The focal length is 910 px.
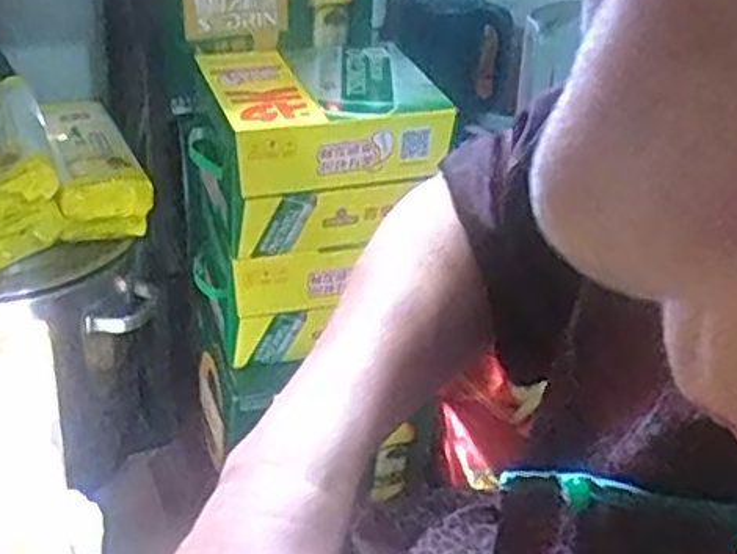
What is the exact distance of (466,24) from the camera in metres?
1.52

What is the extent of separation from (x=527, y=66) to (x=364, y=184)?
534 mm

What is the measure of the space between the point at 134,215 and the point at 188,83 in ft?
0.63

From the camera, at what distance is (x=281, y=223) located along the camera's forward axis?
1093mm

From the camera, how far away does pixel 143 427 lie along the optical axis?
4.584 feet

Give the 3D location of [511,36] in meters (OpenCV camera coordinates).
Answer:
(0.238, -0.399, 1.509)

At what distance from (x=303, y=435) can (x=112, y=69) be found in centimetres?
126.2

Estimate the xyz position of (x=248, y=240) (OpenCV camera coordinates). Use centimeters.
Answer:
(-14.4, -4.3, 108.4)

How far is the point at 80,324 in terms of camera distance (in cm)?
120.1

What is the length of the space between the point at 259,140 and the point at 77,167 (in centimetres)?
30.8

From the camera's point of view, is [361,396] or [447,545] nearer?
[361,396]

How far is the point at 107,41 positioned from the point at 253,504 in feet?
4.05

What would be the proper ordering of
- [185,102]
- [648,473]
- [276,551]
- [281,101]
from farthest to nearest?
[185,102], [281,101], [276,551], [648,473]

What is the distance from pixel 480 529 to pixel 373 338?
2.621ft

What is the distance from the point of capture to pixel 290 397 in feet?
1.20

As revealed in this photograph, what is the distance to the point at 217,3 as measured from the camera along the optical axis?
1.16 m

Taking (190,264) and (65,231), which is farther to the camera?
(190,264)

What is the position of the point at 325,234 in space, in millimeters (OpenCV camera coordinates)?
(-54, -53, 1130)

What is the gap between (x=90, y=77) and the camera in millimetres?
1433

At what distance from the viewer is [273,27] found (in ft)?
3.98

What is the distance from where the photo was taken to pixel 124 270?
47.40 inches

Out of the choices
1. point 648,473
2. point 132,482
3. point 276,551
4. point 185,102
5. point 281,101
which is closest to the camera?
point 648,473

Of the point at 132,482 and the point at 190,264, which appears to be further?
the point at 132,482
